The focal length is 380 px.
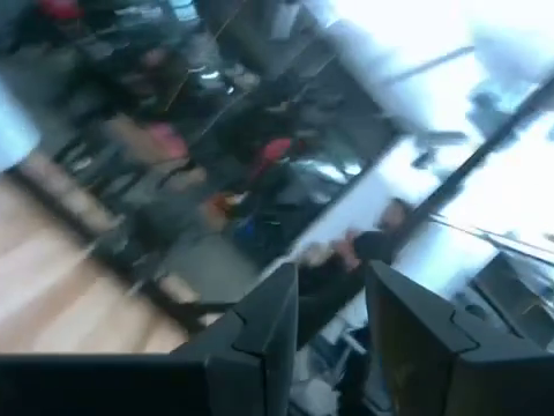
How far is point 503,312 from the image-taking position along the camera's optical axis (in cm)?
393.4

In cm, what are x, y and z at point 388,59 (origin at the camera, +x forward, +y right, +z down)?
(354.0, 107.7, -143.0)

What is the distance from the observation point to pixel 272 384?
0.06 meters

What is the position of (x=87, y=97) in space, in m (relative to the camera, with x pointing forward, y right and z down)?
(3.674, -1.802, -1.050)

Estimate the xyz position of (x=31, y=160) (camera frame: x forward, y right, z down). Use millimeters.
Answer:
(756, -476, -93)

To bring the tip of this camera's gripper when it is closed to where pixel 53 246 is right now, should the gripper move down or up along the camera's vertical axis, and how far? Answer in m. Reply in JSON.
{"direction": "down", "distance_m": 0.042}

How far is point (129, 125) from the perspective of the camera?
146.48 inches

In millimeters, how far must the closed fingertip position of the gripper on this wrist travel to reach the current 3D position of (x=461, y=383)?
55

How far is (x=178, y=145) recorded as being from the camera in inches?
147.68

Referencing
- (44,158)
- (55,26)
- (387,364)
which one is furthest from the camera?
(55,26)

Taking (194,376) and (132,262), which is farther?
(132,262)

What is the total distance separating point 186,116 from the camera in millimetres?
3746

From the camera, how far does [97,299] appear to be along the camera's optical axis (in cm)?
60.3

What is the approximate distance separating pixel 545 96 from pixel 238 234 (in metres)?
3.29

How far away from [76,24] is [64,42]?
0.665 ft

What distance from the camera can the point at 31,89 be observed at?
363.4 centimetres

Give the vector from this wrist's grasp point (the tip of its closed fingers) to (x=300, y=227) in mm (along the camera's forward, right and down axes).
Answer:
(3770, 235, 178)

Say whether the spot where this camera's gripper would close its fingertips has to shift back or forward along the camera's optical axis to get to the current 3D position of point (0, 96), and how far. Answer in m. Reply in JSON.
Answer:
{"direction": "forward", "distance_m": 0.387}

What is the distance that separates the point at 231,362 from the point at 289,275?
0.06 meters

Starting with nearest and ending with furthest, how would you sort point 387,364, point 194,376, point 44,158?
point 194,376 → point 387,364 → point 44,158

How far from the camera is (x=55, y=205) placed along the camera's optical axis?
703mm

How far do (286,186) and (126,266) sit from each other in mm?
3175

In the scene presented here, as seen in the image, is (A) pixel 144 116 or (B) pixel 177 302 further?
(A) pixel 144 116

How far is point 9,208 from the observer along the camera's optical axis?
612 millimetres

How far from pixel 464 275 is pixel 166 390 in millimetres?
4518

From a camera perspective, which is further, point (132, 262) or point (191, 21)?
point (191, 21)

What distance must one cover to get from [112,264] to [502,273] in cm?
430.2
